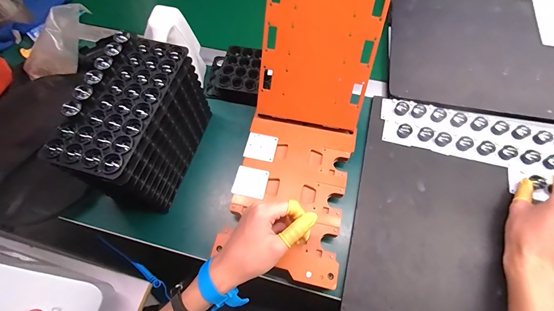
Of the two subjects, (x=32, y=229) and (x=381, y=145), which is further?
(x=32, y=229)

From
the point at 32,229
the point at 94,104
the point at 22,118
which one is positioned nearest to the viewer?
the point at 94,104

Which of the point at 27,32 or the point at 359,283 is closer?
the point at 359,283

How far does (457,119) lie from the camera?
477 millimetres

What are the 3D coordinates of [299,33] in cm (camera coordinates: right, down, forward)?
(3.2, -17.3, 39.8)

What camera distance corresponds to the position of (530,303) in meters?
0.331

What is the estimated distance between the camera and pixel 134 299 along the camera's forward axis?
0.588 metres

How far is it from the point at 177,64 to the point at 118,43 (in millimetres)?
79

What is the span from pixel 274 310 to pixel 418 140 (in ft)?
1.273

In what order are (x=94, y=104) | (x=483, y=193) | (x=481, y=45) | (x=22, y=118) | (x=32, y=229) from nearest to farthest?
(x=94, y=104), (x=483, y=193), (x=22, y=118), (x=481, y=45), (x=32, y=229)

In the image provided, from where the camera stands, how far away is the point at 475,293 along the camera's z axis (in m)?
0.379

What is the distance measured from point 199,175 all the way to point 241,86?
0.558 feet

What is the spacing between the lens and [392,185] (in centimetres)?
44.5

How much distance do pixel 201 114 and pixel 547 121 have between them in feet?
1.911

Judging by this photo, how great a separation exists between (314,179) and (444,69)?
34.6 centimetres

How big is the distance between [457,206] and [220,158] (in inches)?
15.00

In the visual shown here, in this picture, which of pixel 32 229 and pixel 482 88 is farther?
pixel 32 229

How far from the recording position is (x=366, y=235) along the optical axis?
1.349 feet

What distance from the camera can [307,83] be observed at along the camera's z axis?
0.423 metres

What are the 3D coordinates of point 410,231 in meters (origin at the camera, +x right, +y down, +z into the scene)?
(0.197, 0.112, 0.412)

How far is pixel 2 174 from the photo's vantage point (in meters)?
0.425

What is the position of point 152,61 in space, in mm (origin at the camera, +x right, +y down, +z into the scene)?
(-162, -123, 366)

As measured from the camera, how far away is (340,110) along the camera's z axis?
1.413 ft
